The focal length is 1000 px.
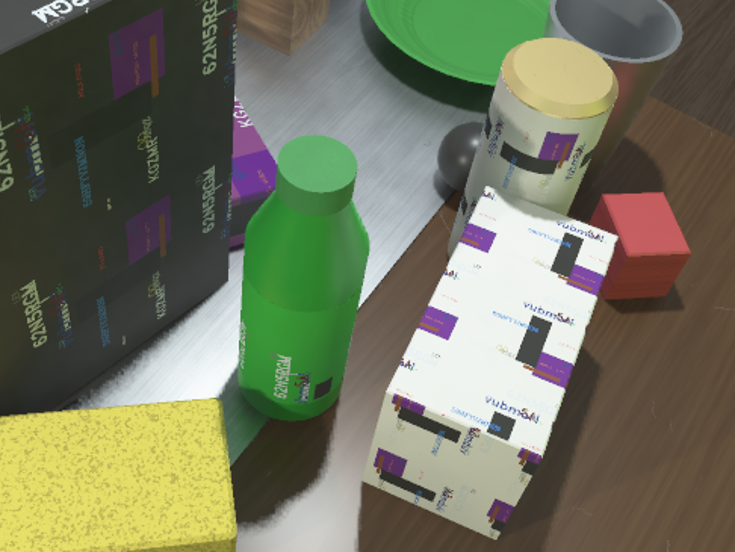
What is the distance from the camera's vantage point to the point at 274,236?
0.385 metres

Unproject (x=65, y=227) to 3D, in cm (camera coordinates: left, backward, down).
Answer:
(11.7, -38.3, -1.9)

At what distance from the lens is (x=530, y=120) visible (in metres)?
0.442

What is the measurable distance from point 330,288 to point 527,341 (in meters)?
0.090

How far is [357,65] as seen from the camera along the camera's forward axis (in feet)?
2.089

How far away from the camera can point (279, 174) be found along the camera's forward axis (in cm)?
37.0

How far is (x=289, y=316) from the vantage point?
405 millimetres

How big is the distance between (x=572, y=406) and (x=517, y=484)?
102mm

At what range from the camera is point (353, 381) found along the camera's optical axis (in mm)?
491

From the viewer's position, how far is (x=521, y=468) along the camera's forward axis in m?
0.398

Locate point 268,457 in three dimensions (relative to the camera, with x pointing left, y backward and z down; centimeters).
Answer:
(4.6, -45.9, 8.4)

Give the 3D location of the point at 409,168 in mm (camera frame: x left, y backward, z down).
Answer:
(-24, -585, -63)

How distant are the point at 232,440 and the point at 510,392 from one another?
135 millimetres

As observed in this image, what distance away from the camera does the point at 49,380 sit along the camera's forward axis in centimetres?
44.0

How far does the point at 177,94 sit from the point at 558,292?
18.4 centimetres

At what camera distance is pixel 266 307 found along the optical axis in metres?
0.407
